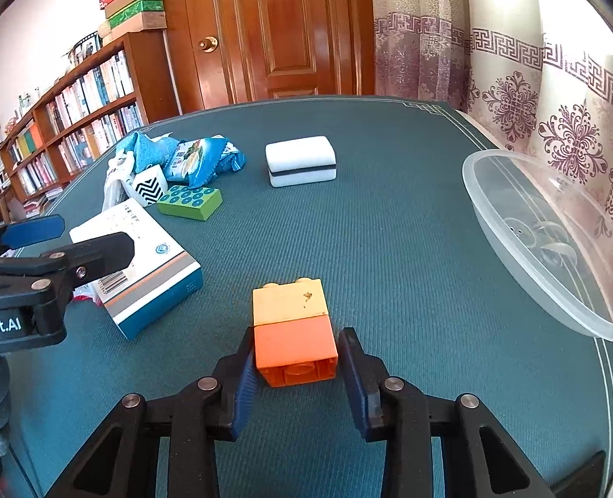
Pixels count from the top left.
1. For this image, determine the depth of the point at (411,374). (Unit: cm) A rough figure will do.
11cm
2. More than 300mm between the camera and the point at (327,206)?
No
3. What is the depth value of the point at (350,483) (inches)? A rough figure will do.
3in
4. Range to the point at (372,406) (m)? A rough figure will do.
0.07m
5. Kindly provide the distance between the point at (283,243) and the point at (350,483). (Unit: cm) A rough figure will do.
15cm
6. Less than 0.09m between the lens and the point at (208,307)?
No
